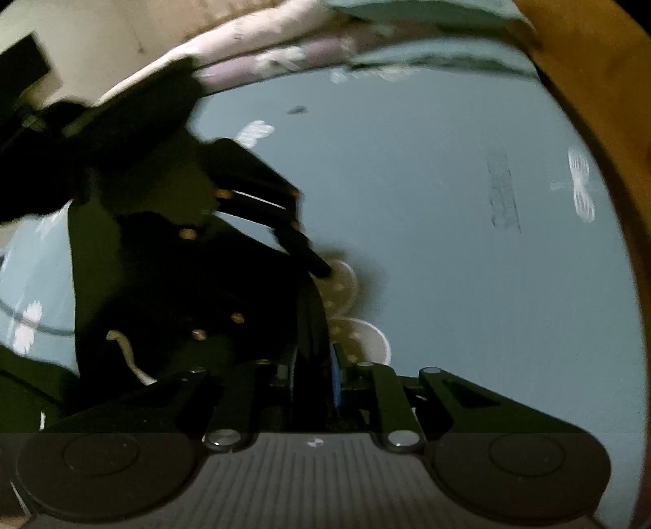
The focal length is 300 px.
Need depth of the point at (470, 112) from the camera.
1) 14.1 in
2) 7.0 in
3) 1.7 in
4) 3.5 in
1
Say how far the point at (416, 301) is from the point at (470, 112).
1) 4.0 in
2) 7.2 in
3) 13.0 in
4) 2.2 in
3
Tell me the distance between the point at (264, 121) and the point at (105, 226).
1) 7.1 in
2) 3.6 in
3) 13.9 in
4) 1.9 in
3
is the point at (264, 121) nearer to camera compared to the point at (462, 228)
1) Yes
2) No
2
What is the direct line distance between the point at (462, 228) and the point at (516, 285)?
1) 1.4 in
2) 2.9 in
2
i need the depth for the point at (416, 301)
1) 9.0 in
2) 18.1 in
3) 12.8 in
1
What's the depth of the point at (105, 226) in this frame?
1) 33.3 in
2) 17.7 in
2
